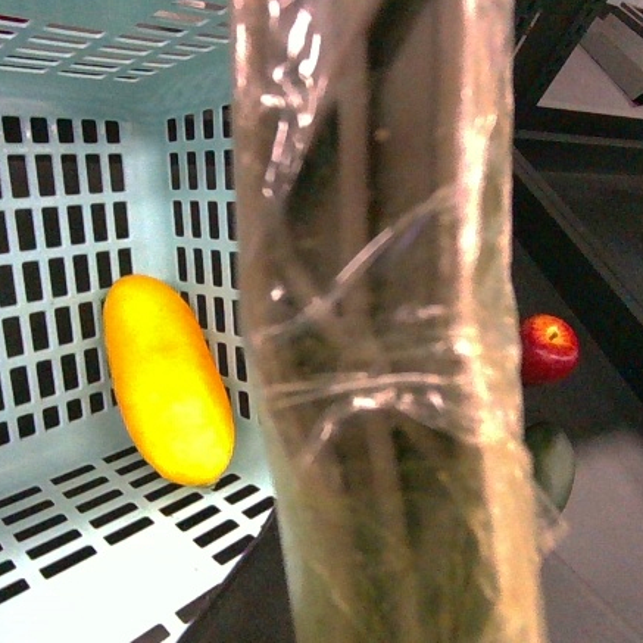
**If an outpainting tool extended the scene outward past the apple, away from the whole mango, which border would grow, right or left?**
right

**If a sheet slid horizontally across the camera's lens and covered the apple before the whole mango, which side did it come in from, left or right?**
right

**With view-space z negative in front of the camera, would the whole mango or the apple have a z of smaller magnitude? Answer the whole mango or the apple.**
the whole mango

